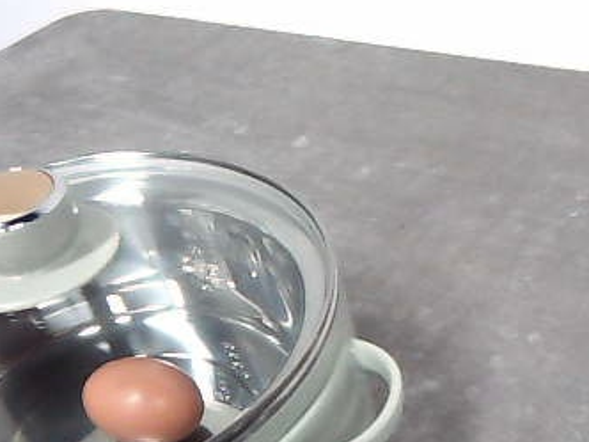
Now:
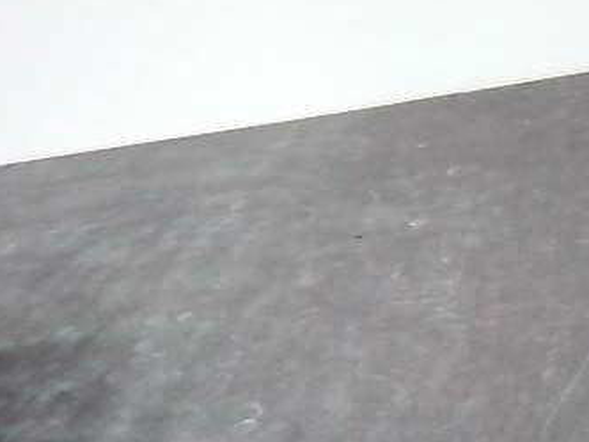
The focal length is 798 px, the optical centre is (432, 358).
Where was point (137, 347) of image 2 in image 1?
[492, 361]
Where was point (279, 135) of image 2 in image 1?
out of view
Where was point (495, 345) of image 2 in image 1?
out of view
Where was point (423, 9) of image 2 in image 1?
out of view
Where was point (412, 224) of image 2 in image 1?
out of view
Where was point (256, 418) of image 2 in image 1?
out of view
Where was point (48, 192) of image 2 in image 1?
[393, 102]
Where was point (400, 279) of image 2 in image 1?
out of view
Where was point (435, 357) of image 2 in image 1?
out of view
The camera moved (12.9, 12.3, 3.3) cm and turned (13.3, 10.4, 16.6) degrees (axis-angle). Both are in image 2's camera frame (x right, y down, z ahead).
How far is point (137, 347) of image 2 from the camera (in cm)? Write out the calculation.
Match in image 1: (492, 361)
Lens distortion: small
Corrected for the turn = (492, 361) rotated by (-13.3, -10.4, -16.6) degrees = (374, 551)
Disparity in x = 374 - 137 = 237 px
Pixels from centre = 374 - 432 = -58 px
Depth = (focal length · move right - pixels from centre · move ahead) / disparity = (798 · 12.9 - (-58) · 3.3) / 237 = (10294.2 - (-191.4)) / 237 = 10485.6 / 237 = 44.2 cm
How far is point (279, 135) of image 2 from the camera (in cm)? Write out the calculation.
Match in image 1: out of view, so can't triangulate
Depth ≈ 73.1 cm
